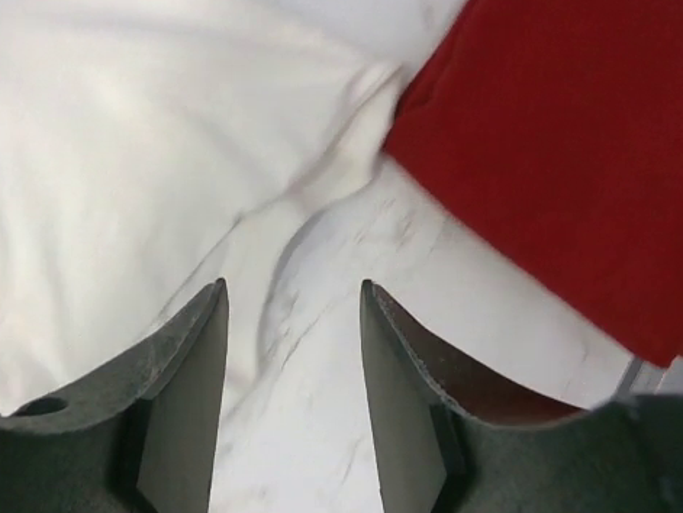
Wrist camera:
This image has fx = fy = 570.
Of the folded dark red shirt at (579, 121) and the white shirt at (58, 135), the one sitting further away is the folded dark red shirt.
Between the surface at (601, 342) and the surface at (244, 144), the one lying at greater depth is the surface at (601, 342).
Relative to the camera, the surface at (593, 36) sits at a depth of 32.4cm.
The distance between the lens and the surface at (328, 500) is 32.5cm.
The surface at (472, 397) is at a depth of 8.0cm.
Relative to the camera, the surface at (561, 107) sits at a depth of 32.2cm.
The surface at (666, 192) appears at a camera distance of 34.0cm.
